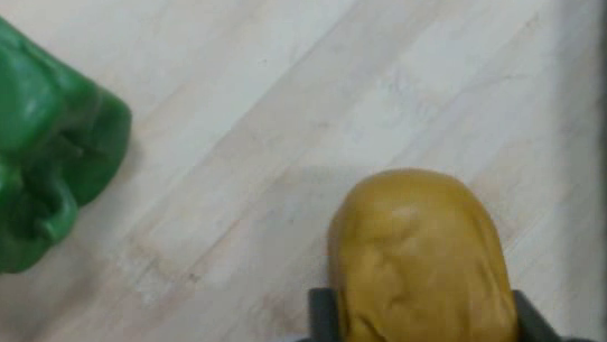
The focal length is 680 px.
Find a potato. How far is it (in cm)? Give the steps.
Pixel: (420, 268)
Edge pixels: (338, 304), (512, 295)
Span in pixels = √((512 − 338)² + (304 − 295)²) = 174 px
True span ≈ 4.2 cm
Distance from the camera = focal length × true span / span in pixels = 680 × 4.2 / 174 = 16.4 cm
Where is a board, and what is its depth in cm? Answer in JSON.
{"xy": [279, 67], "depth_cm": 24.2}
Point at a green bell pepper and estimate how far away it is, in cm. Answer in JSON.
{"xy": [11, 179], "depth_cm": 17.8}
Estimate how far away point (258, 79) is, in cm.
24.2
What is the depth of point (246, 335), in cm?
23.1
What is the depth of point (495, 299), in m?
0.162
